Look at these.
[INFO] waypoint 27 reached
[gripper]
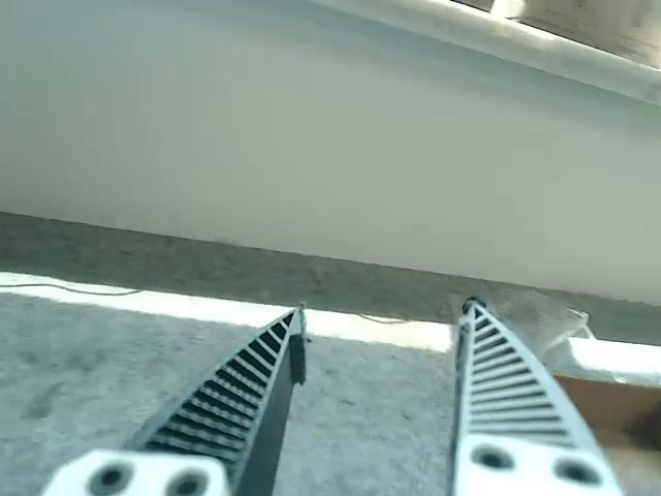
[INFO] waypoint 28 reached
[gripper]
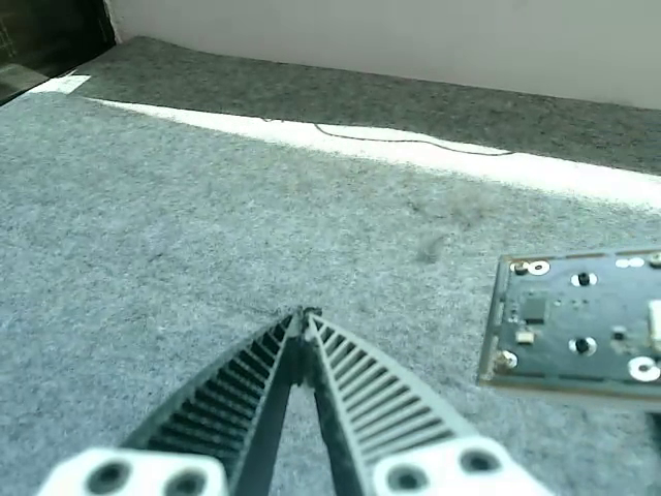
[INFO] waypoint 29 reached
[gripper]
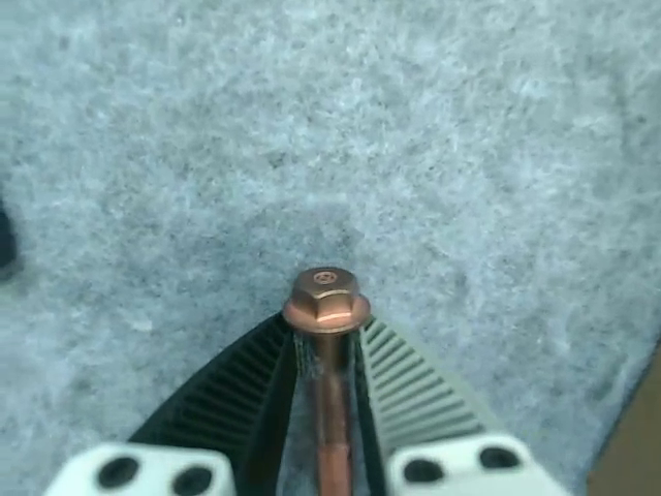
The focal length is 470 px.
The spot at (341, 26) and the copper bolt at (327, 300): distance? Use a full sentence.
The spot at (341, 26) and the copper bolt at (327, 300) are 58 millimeters apart.

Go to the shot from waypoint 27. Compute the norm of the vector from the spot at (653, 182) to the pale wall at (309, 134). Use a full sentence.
Measured in 3D, the distance from the spot at (653, 182) to the pale wall at (309, 134) is 403 millimeters.

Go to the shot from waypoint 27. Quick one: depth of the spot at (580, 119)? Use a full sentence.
The distance between the lens and the spot at (580, 119) is 482 millimeters.

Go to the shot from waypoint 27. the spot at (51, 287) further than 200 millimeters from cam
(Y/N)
Y.

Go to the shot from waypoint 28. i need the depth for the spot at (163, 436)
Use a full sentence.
The estimated depth of the spot at (163, 436) from the camera is 81 millimeters.

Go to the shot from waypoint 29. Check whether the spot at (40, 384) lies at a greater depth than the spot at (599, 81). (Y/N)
Y.

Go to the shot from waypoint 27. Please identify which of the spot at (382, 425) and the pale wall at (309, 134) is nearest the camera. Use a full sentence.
Of the spot at (382, 425) and the pale wall at (309, 134), the shallower in depth is the spot at (382, 425).

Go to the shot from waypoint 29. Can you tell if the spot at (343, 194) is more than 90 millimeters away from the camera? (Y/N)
Y.

